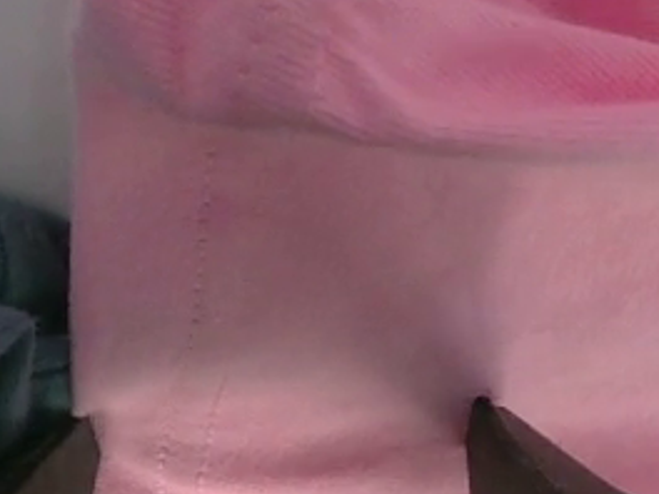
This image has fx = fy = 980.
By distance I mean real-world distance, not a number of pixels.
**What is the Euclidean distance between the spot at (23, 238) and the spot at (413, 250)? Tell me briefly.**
About 1.9 inches apart.

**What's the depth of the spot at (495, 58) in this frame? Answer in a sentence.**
I'd say 3.8 inches.

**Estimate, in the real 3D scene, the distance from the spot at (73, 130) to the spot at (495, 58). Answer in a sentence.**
It's about 2.2 inches.

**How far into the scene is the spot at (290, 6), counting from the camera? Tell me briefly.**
Approximately 3.4 inches.

